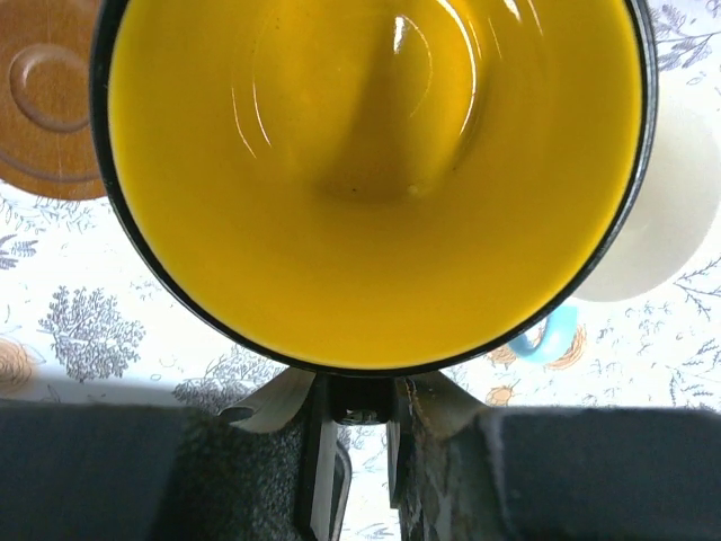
Can you measure pixel <497, 271> to pixel <178, 346>, in cm? Number only.

23.3

Pixel <497, 271> vs pixel <178, 346>: is the first one farther from the camera?

No

Which is farther away in this picture, pixel <536, 293> or pixel <119, 245>?

pixel <119, 245>

distance camera pixel <23, 99>
I need it in cm. Number only.

21.7

From the viewpoint of this shot, is pixel <138, 26> under 10 centimeters away?

Yes

